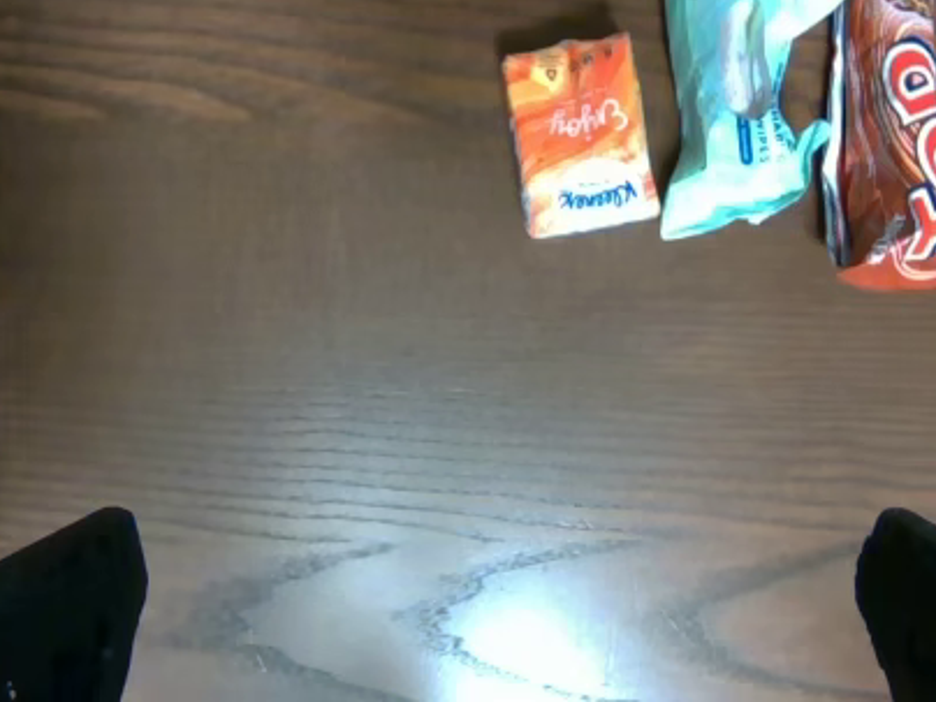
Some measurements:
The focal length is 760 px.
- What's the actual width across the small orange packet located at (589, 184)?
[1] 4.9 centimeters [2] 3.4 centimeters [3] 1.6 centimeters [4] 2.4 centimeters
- 1
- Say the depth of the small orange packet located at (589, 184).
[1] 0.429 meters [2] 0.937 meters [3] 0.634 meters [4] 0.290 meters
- 4
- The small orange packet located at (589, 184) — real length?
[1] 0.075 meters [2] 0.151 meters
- 1
